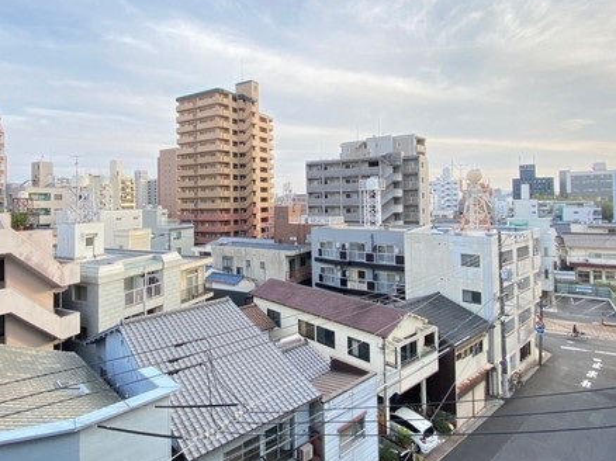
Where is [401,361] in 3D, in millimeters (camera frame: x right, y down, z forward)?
(3838, 5507, 19301)

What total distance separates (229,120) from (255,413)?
194ft

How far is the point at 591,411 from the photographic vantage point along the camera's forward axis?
2458cm

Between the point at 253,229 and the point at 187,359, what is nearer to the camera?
the point at 187,359

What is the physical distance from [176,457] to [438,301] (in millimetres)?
19081

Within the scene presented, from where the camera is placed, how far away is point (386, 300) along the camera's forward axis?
30791 mm

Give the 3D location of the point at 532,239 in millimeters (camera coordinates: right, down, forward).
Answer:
(14092, 468, 29394)

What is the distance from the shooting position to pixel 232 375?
12.1m

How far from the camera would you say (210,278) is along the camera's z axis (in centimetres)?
3338

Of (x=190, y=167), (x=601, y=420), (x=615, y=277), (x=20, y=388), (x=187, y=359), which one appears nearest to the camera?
(x=20, y=388)

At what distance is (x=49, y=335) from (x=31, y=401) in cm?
963

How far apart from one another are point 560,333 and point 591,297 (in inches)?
523

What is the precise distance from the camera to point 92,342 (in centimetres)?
1349

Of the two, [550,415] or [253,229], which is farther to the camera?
[253,229]

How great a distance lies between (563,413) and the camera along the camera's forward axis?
80.5 feet

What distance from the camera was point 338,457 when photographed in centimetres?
1410

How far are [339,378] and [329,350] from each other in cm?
512

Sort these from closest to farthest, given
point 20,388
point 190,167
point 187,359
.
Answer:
point 20,388 < point 187,359 < point 190,167

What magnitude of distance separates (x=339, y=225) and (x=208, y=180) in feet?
111

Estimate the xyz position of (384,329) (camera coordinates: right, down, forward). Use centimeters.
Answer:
(302, 399, 1839)

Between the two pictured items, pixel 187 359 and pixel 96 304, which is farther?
pixel 96 304

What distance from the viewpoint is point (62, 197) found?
58880 mm

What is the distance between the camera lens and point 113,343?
12438 mm
